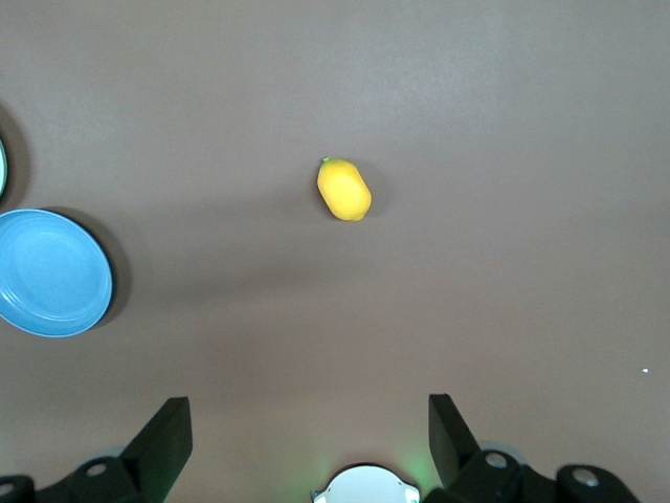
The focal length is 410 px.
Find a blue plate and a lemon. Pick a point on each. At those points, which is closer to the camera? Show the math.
Blue plate: pixel (54, 267), depth: about 59.9 cm
Lemon: pixel (342, 188), depth: about 50.8 cm
Comparison: 50.8 < 59.9
Closer: lemon
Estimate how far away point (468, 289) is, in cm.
60.5
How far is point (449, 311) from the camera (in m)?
0.616
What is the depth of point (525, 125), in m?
0.537
